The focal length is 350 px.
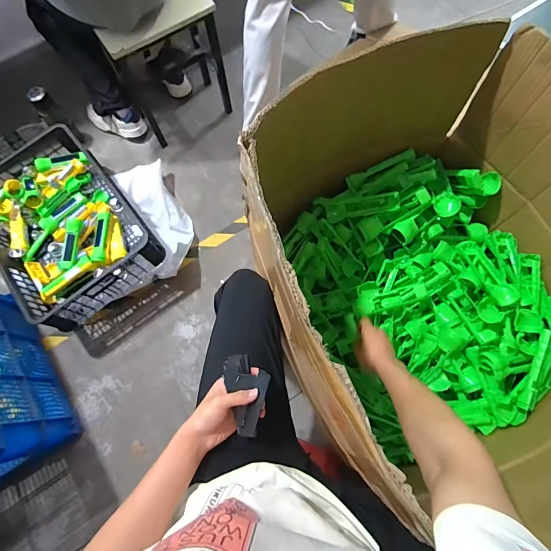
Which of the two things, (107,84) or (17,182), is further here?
(107,84)

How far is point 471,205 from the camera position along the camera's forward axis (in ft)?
2.676

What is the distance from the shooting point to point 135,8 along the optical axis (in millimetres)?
983

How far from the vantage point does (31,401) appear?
1.031m

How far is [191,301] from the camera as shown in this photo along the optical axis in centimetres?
121.9

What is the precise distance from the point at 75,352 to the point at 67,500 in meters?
0.430

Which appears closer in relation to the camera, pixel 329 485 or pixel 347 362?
pixel 329 485

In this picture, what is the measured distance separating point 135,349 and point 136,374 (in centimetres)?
8.2

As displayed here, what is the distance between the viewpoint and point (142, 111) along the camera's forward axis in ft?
4.359

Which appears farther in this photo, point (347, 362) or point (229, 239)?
point (229, 239)

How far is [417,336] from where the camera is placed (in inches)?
32.43

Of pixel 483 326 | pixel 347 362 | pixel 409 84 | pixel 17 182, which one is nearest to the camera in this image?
pixel 409 84

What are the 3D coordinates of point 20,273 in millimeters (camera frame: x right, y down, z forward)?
(-812, -5, 1128)

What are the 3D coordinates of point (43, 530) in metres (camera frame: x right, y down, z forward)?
(-0.667, 0.731, 1.018)

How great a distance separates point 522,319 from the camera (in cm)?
75.6

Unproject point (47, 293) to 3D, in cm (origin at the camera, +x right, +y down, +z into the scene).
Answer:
(-69.4, 5.4, 108.0)

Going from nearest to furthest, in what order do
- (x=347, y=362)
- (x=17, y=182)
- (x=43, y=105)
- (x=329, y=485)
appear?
(x=329, y=485) → (x=347, y=362) → (x=17, y=182) → (x=43, y=105)

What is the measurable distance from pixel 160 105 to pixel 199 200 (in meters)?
0.439

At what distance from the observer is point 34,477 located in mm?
1074

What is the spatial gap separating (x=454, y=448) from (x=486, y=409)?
1.434 ft

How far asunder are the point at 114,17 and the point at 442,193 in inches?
38.81

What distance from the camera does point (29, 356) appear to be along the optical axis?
1118 millimetres

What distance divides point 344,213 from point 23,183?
3.531 feet
